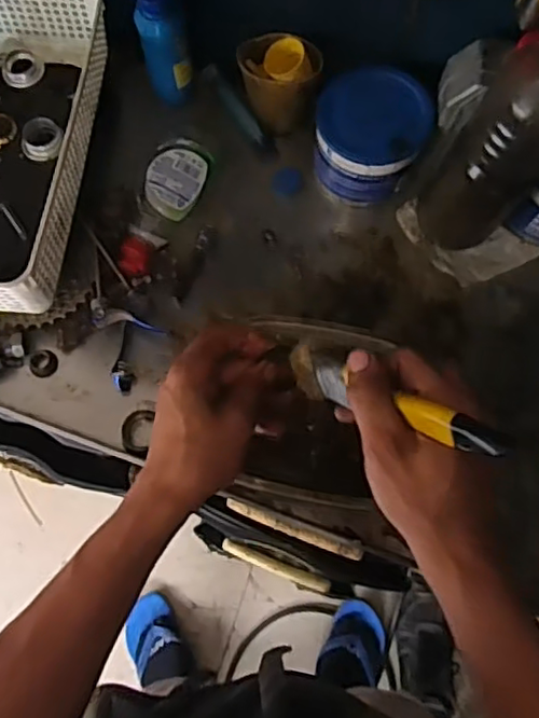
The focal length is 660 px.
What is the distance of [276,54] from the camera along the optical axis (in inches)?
23.92

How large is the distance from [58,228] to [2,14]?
26.7 cm

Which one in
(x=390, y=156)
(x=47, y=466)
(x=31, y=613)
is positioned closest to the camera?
(x=31, y=613)

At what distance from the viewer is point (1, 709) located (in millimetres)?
375

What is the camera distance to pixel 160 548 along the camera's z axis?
43.8cm

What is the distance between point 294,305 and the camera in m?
0.638

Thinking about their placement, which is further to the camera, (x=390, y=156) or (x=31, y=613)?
(x=390, y=156)

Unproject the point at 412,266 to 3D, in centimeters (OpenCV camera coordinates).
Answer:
(14.0, -9.4, 66.3)

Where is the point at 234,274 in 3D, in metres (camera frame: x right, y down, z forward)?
(-0.036, -0.089, 0.669)

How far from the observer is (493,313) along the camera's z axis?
64.2cm

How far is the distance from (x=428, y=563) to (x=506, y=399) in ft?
0.854

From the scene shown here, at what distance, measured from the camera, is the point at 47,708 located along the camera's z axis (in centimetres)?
39.3

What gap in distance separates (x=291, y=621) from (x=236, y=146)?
38.90 inches

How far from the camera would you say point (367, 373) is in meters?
0.413

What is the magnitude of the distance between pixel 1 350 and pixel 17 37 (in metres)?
0.341

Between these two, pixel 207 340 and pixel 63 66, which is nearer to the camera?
pixel 207 340

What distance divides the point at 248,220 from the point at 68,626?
0.412 m

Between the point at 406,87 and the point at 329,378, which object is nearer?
the point at 329,378

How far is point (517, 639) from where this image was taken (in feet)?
1.280

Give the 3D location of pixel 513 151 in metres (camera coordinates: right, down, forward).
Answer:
(0.181, -0.156, 0.493)

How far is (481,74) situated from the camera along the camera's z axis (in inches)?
21.10

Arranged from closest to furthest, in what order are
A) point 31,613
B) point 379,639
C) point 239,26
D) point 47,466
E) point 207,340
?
point 31,613 < point 207,340 < point 239,26 < point 47,466 < point 379,639

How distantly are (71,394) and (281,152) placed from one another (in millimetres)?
324
